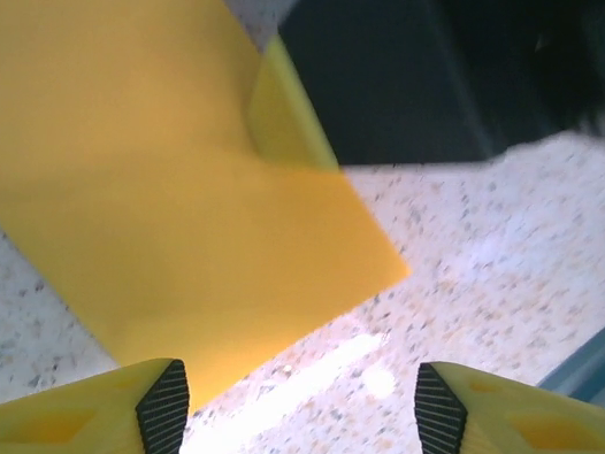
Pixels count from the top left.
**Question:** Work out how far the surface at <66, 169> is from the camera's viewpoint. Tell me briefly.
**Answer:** The depth is 0.149 m.

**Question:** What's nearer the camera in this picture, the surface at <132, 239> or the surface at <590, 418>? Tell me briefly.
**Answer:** The surface at <590, 418> is closer to the camera.

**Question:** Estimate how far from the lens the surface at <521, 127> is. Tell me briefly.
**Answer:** Depth: 0.094 m.

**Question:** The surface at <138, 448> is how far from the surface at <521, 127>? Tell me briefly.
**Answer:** approx 0.095 m

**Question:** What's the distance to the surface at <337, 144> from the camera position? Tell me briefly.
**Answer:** I'd estimate 0.105 m.

